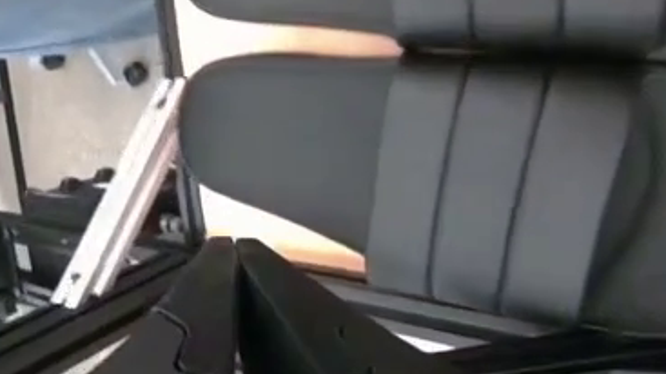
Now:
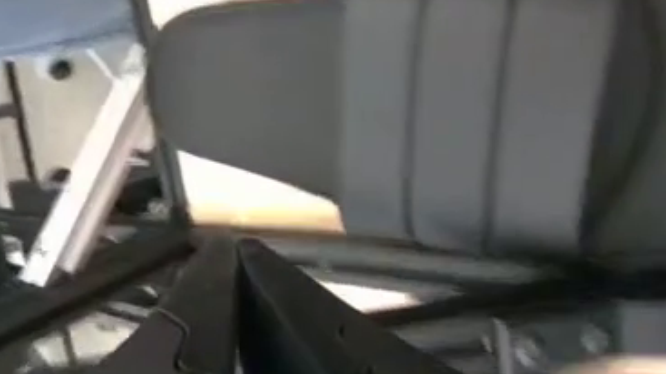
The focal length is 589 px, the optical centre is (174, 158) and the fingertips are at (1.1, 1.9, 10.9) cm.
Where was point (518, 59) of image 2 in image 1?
[541, 152]
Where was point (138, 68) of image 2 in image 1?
[167, 100]
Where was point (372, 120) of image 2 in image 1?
[405, 191]
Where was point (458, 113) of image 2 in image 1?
[483, 192]
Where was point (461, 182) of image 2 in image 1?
[481, 252]
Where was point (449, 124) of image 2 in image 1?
[474, 201]
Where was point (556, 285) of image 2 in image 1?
[557, 345]
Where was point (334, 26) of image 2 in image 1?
[370, 92]
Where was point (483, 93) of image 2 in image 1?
[508, 178]
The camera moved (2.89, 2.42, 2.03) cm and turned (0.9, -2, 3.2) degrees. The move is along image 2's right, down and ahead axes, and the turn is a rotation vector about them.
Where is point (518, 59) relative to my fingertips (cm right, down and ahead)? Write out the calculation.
Match in image 1: (541, 152)
Lens distortion: small
Corrected for the turn = (541, 152) rotated by (-0.9, 2, -3.2) degrees = (569, 140)
Disparity in y = 140 - 59 = 81 px
Pixels from centre = 140 - 158 = -18 px
Depth = (focal length * move down - pixels from centre * move ahead) / disparity = (589 * 2.42 - (-18) * 2.03) / 81 = (1425.38 - (-36.54)) / 81 = 1461.92 / 81 = 18.0 cm
Right of the camera = (x - centre x) * depth / focal length = (518 - 174) * 18.0 / 589 = 10.5 cm
Down from the camera = (y - centre y) * depth / focal length = (59 - 158) * 18.0 / 589 = -3.0 cm
Offset = (right, down, depth) - fingertips = (10.5, -3.0, 18.0) - (1.1, 1.9, 10.9) = (9.4, -4.9, 7.1) cm
If I closed now, would that point be between the fingertips? no
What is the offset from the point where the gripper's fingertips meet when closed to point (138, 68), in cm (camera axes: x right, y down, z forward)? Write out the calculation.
Match in image 1: (167, 100)
Lens distortion: small
Corrected for the turn = (167, 100) rotated by (-0.9, 2, -3.2) degrees = (185, 109)
Disparity in x = 185 - 138 = 47 px
Pixels from centre = 185 - 174 = 11 px
Depth = (focal length * move right - pixels from centre * move ahead) / disparity = (589 * 2.89 - 11 * 2.03) / 47 = (1702.21 - 22.33) / 47 = 1679.88 / 47 = 35.7 cm
Right of the camera = (x - centre x) * depth / focal length = (138 - 174) * 35.7 / 589 = -2.2 cm
Down from the camera = (y - centre y) * depth / focal length = (68 - 158) * 35.7 / 589 = -5.5 cm
Offset = (right, down, depth) - fingertips = (-2.2, -5.5, 35.7) - (1.1, 1.9, 10.9) = (-3.3, -7.4, 24.8) cm
If I closed now, would that point be between the fingertips? no
